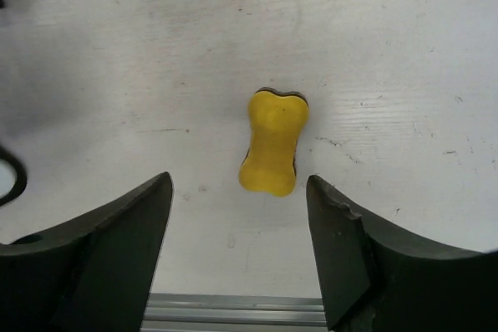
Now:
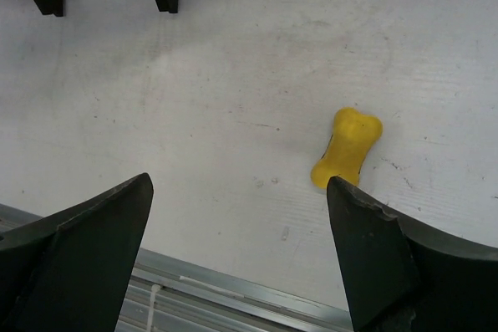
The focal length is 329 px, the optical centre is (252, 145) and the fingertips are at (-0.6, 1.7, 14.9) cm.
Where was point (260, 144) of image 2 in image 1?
[171, 153]
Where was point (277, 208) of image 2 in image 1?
[214, 218]
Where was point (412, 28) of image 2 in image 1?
out of view
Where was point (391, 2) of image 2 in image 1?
out of view
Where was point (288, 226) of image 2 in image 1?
[232, 232]
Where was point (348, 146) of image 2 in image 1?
[273, 139]
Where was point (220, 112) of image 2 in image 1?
[112, 125]
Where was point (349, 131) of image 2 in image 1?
[270, 121]
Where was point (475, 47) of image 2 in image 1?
out of view
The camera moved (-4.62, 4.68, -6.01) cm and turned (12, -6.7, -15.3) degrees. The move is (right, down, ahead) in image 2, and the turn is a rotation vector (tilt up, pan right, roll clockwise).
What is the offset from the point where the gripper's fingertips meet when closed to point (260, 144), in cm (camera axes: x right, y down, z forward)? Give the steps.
Match in image 1: (171, 153)
Lens distortion: small
Without the rotation = (171, 153) rotated by (-12, 6.7, 15.3) degrees = (201, 205)
Shift in y = 205 - 144 = 61 px
Pixels from centre = 205 - 145 = 60 px
Depth = (focal length · move down - pixels from centre · move ahead) / shift = (329 · 4.68 - 60 · (-6.01)) / 61 = (1539.72 - (-360.6)) / 61 = 1900.32 / 61 = 31.2 cm
Right of the camera = (x - centre x) · depth / focal length = (260 - 252) · 31.2 / 329 = 0.8 cm
Down from the camera = (y - centre y) · depth / focal length = (144 - 145) · 31.2 / 329 = -0.1 cm
Offset = (right, down, depth) - fingertips = (0.8, -0.1, 31.2) - (-0.6, 1.7, 14.9) = (1.4, -1.8, 16.3) cm
Would the fingertips close on that exact spot? no
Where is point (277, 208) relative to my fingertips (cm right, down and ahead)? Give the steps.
Match in image 1: (214, 218)
Lens distortion: small
Without the rotation = (214, 218) rotated by (-12, 6.7, 15.3) degrees = (223, 284)
Shift in y = 284 - 208 = 76 px
Pixels from centre = 284 - 145 = 139 px
Depth = (focal length · move down - pixels from centre · move ahead) / shift = (329 · 4.68 - 139 · (-6.01)) / 76 = (1539.72 - (-835.39)) / 76 = 2375.11 / 76 = 31.3 cm
Right of the camera = (x - centre x) · depth / focal length = (277 - 252) · 31.3 / 329 = 2.4 cm
Down from the camera = (y - centre y) · depth / focal length = (208 - 145) · 31.3 / 329 = 6.0 cm
Offset = (right, down, depth) - fingertips = (2.4, 6.0, 31.3) - (-0.6, 1.7, 14.9) = (3.0, 4.3, 16.4) cm
Would the fingertips close on that exact spot? no
